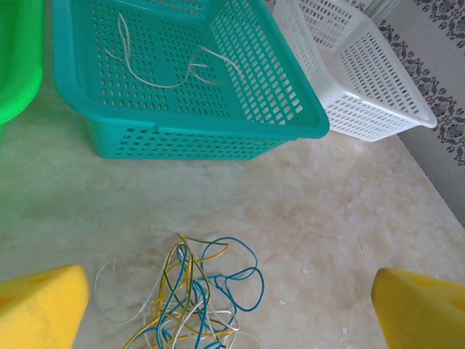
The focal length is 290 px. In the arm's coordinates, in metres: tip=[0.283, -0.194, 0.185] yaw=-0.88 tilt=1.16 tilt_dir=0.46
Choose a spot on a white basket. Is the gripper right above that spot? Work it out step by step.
White basket: at (372, 101)
Where the gripper would land: (124, 341)
Error right in the picture ≈ 0.251 m
Error up in the picture ≈ 0.299 m
Picture right, in the arm's axes = (cos(yaw), sin(yaw)) = (cos(-0.88), sin(-0.88)) = (0.637, -0.771)
Picture up, in the arm's axes = (-sin(yaw), cos(yaw)) = (0.771, 0.637)
Move = error right × picture right + error up × picture up = 0.251 × (0.637, -0.771) + 0.299 × (0.771, 0.637) = (0.390, -0.003) m
New position = tip + move = (0.283, -0.194) + (0.390, -0.003) = (0.673, -0.197) m
Length of the move = √(0.390² + (-0.003)²) = 0.390 m
Lined up (within 0.02 m)? 0.390 ≥ 0.02, so no
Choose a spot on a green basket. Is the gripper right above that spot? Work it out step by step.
Green basket: at (22, 16)
Where the gripper would land: (124, 341)
Error right in the picture ≈ -0.137 m
Error up in the picture ≈ 0.189 m
Picture right, in the arm's axes = (cos(yaw), sin(yaw)) = (cos(-0.88), sin(-0.88)) = (0.637, -0.771)
Picture up, in the arm's axes = (-sin(yaw), cos(yaw)) = (0.771, 0.637)
Move = error right × picture right + error up × picture up = -0.137 × (0.637, -0.771) + 0.189 × (0.771, 0.637) = (0.058, 0.226) m
New position = tip + move = (0.283, -0.194) + (0.058, 0.226) = (0.341, 0.032) m
Length of the move = √(0.058² + 0.226²) = 0.233 m
Lined up (within 0.02 m)? 0.233 ≥ 0.02, so no
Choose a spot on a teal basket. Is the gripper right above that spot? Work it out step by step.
Teal basket: at (262, 107)
Where the gripper would land: (124, 341)
Error right in the picture ≈ 0.108 m
Error up in the picture ≈ 0.272 m
Picture right, in the arm's axes = (cos(yaw), sin(yaw)) = (cos(-0.88), sin(-0.88)) = (0.637, -0.771)
Picture up, in the arm's axes = (-sin(yaw), cos(yaw)) = (0.771, 0.637)
Move = error right × picture right + error up × picture up = 0.108 × (0.637, -0.771) + 0.272 × (0.771, 0.637) = (0.279, 0.090) m
New position = tip + move = (0.283, -0.194) + (0.279, 0.090) = (0.562, -0.104) m
Length of the move = √(0.279² + 0.090²) = 0.293 m
Lined up (within 0.02 m)? 0.293 ≥ 0.02, so no
